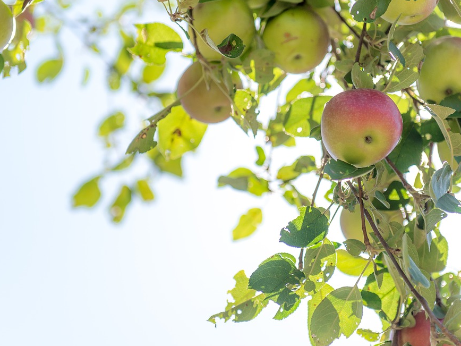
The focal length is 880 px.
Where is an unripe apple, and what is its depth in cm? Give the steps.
Pixel: (360, 126)
Endpoints: (320, 133), (401, 119)
Span in the image = sqrt((401 - 320)^2 + (133 - 119)^2) = 82 px
Real span ≈ 6.7 cm
Depth = focal length * real span / span in the image = 880 * 6.7 / 82 = 71.9 cm
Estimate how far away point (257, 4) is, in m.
0.927
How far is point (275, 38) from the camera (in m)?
0.898
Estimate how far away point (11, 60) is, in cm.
93.3
